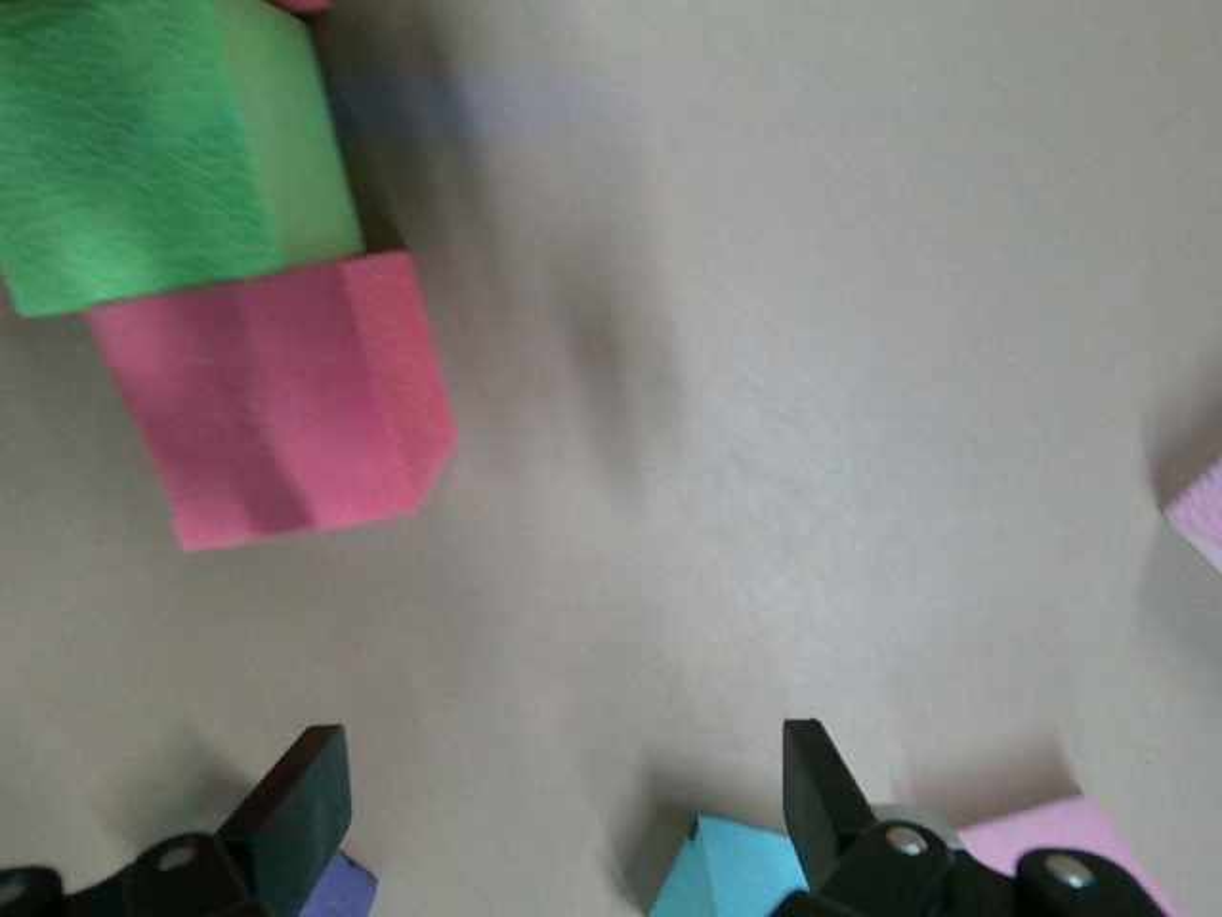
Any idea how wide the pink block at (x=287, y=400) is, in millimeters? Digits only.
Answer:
76
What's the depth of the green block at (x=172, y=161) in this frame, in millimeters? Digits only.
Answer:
145
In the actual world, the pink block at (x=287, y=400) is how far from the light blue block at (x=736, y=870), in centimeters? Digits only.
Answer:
21.9
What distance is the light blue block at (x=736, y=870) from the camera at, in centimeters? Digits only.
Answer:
26.1
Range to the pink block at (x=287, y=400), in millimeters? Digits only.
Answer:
163
